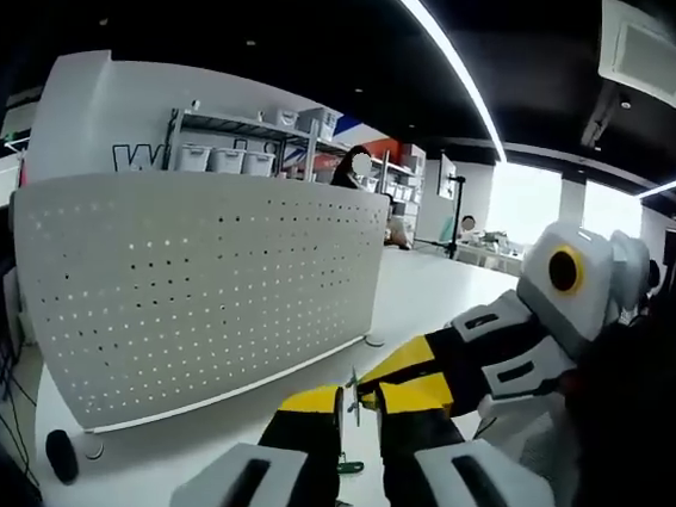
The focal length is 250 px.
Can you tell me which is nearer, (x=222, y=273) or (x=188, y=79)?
(x=222, y=273)

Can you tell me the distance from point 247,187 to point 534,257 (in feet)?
1.127

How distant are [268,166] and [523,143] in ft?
14.883

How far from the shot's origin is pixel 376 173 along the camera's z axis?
410.9 cm

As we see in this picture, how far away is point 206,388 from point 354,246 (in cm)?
40.2

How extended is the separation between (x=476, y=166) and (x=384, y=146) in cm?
221.0

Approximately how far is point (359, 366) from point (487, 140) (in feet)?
17.248

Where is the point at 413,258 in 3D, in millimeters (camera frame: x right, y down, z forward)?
(544, 33, 1781)

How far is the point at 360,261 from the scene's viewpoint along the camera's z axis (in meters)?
0.561

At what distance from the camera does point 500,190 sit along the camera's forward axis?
4.542 meters

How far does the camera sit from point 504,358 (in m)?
0.128

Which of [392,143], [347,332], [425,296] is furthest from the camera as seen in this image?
[392,143]

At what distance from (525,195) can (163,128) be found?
20.242 feet

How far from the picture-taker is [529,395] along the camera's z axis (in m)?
0.090

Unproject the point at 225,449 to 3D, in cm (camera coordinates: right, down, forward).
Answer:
(-17.2, 28.0, 26.0)

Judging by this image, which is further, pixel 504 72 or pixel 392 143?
pixel 392 143

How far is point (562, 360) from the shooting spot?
0.094 meters

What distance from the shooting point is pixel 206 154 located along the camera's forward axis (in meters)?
1.847

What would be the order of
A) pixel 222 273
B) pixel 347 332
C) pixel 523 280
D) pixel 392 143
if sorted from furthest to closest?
pixel 392 143 > pixel 347 332 > pixel 222 273 > pixel 523 280

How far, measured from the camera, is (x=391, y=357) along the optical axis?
0.135 m

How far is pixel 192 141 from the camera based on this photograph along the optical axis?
2.191 m

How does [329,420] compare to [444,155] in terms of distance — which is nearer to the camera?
[329,420]

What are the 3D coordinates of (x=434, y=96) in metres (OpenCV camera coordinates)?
(1.324, -2.278, 2.913)
